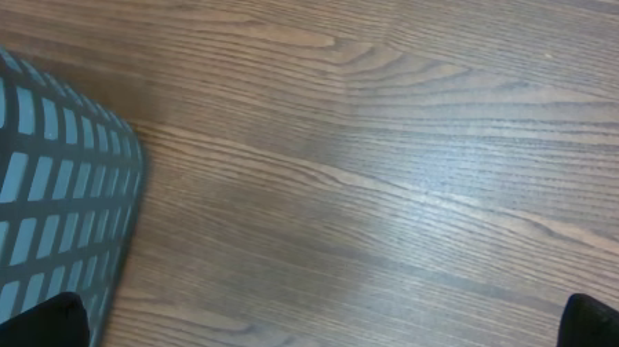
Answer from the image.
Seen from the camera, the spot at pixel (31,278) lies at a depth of 10.5 in.
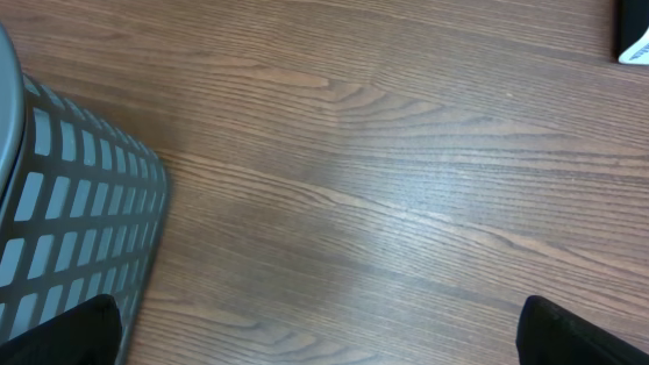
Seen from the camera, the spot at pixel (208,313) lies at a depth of 16.7 in.
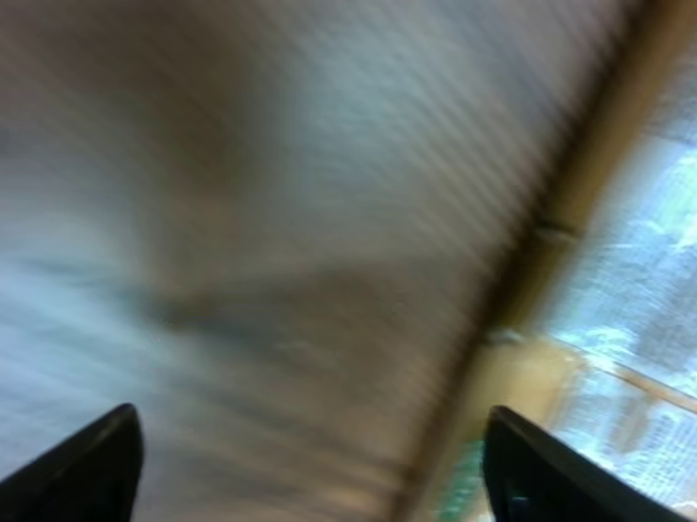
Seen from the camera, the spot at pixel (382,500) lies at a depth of 6.0 in.
